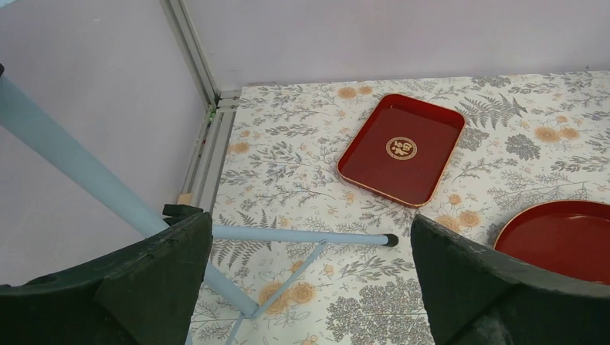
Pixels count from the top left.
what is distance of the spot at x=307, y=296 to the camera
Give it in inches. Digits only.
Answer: 18.1
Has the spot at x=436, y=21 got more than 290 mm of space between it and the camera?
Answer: Yes
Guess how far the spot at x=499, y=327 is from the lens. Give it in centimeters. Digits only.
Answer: 7.4
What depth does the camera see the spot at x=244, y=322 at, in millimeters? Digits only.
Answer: 448
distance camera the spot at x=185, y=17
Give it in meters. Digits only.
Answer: 0.644
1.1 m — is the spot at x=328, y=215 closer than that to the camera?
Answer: Yes
